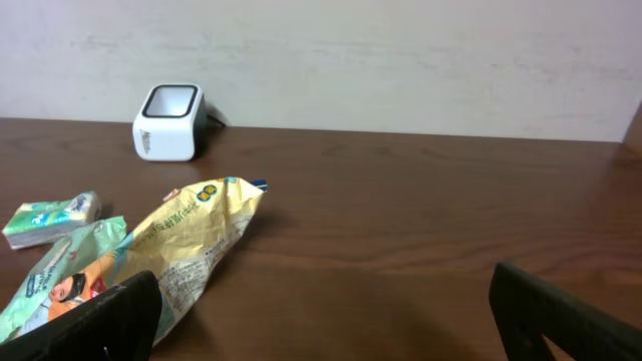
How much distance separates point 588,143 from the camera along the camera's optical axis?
22.89 inches

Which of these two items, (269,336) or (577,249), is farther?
(577,249)

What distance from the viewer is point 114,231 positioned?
12.05 inches

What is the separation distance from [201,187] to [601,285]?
38.1 centimetres

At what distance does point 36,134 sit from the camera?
0.57m

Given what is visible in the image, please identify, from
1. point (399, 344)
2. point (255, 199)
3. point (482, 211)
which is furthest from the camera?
point (482, 211)

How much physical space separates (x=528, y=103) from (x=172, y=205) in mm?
598

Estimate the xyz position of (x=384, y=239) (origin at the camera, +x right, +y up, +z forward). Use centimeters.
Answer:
(7.3, -6.6, 35.7)

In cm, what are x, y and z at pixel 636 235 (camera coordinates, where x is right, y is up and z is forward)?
(36.4, -6.4, 36.9)

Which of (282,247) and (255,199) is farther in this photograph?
(282,247)

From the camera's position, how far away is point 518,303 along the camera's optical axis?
8.2 centimetres

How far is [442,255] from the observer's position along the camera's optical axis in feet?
1.11

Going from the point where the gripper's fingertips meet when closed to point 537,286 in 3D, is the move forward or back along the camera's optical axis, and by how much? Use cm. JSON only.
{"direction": "back", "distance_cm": 1.9}

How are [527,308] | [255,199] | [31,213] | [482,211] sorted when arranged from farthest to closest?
[482,211] > [31,213] > [255,199] > [527,308]

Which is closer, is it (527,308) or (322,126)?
(527,308)

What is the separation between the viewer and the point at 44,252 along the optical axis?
0.33 metres

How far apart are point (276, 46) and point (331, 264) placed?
385 millimetres

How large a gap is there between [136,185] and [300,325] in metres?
0.31

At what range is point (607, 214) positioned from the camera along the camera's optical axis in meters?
0.40

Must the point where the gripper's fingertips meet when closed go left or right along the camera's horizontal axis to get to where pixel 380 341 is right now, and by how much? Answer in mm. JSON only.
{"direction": "right", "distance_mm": 49}

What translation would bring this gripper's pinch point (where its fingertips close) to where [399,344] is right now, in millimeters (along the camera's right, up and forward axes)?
(64, -95, 159)

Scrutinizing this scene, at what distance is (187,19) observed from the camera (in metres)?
0.53

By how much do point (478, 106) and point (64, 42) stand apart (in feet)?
2.39

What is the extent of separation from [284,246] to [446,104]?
40.7 centimetres

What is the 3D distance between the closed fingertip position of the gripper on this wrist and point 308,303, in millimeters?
204

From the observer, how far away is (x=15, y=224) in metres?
0.32

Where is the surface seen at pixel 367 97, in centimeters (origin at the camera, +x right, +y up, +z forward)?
(8.8, 14.5, 57.9)
